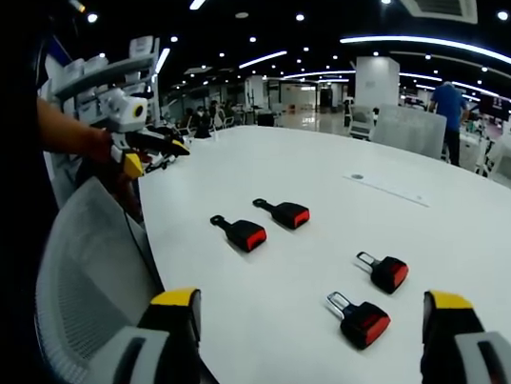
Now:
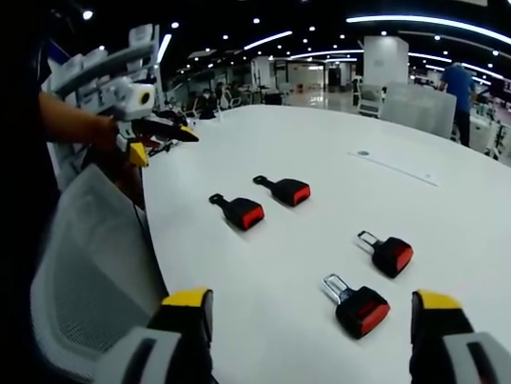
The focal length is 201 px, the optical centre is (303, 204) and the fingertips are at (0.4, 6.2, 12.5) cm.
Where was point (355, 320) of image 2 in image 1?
[360, 332]
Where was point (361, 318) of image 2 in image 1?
[365, 330]
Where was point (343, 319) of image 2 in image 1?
[347, 332]
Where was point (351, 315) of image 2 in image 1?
[356, 328]
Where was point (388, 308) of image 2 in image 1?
[389, 320]
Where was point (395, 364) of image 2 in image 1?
[397, 371]
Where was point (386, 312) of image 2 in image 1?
[387, 324]
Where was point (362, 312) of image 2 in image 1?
[364, 324]
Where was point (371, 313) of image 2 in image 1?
[373, 325]
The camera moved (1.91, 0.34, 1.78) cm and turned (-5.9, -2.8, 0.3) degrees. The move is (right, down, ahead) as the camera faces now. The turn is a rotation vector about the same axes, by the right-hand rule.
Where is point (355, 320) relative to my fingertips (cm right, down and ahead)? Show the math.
In image 1: (360, 332)
Lens distortion: too large to triangulate
Estimated depth ≈ 17.7 cm
Right of the camera ≈ 5.3 cm
Down from the camera ≈ 11.9 cm
From the fingertips = (right, down, depth) - fingertips = (5.3, 11.9, 17.7) - (0.4, 6.2, 12.5) = (4.9, 5.7, 5.2) cm
Is that point where the fingertips would close? no
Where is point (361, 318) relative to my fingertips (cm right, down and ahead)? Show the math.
In image 1: (365, 330)
Lens distortion: too large to triangulate
Estimated depth ≈ 17.7 cm
Right of the camera ≈ 5.9 cm
Down from the camera ≈ 11.7 cm
From the fingertips = (right, down, depth) - fingertips = (5.9, 11.7, 17.7) - (0.4, 6.2, 12.5) = (5.5, 5.5, 5.2) cm
Is that point where the fingertips would close? no
